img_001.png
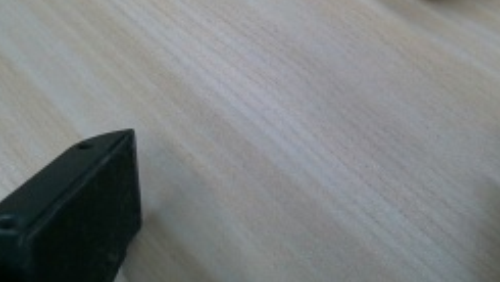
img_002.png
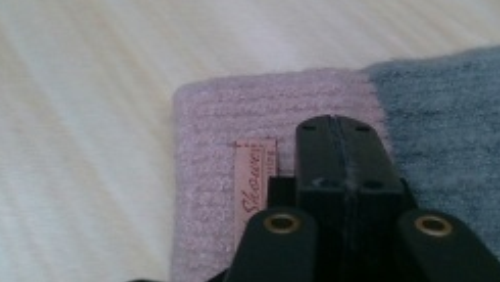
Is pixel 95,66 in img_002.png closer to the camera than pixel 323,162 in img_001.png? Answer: No
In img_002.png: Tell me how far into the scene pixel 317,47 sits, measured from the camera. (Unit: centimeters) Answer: About 14.2 cm
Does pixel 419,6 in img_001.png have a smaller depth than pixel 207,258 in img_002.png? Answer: No
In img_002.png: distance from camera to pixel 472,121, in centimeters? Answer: About 11.8 cm
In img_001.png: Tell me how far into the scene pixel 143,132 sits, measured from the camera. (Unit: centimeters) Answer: About 11.4 cm
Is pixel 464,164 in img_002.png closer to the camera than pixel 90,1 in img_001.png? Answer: Yes
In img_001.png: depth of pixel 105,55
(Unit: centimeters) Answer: About 12.5 cm
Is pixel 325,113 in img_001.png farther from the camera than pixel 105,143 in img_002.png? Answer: No
